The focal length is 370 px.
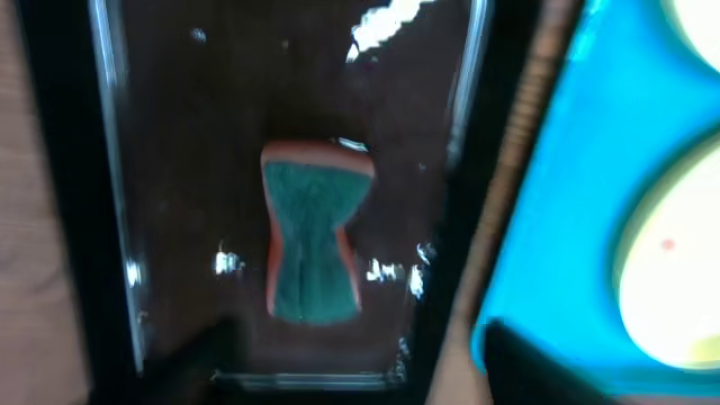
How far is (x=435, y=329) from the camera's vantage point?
0.23 m

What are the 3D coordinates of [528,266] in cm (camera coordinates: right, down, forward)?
(10.7, 4.0, 23.2)

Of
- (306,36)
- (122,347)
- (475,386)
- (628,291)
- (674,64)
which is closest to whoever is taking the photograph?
(306,36)

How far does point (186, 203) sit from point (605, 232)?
9.81 inches

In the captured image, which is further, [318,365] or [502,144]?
[318,365]

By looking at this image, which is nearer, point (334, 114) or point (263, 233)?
point (334, 114)

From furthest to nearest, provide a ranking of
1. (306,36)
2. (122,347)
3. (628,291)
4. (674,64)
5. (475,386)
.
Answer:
(475,386) → (628,291) → (122,347) → (674,64) → (306,36)

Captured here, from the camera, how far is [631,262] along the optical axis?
234 mm

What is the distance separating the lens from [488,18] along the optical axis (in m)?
0.17

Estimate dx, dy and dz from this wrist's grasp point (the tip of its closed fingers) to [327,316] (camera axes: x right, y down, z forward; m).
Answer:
(-0.017, 0.027, 0.100)

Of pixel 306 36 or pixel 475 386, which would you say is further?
pixel 475 386

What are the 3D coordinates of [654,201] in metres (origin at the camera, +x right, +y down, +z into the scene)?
(0.178, -0.001, 0.219)

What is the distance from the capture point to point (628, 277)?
0.781ft

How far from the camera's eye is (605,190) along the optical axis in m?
0.21

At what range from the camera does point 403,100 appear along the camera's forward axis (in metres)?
0.18

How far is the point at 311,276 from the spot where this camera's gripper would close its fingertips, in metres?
0.09

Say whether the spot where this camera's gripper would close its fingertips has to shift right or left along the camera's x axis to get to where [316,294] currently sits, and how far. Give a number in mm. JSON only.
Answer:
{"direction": "left", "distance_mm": 22}

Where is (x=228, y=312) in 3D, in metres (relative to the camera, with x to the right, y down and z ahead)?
(-0.080, 0.066, 0.222)

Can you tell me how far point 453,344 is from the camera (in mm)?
253

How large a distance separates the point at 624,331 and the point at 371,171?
23.5 cm

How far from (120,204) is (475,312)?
22.1cm

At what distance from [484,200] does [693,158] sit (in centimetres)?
13.2

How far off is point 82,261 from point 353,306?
0.15 metres

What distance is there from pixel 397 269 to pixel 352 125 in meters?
0.09

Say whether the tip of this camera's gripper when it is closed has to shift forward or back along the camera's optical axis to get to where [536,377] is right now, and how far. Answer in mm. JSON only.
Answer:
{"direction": "back", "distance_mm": 30}

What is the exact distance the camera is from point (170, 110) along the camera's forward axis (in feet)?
0.57

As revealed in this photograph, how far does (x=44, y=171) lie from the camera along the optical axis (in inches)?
7.12
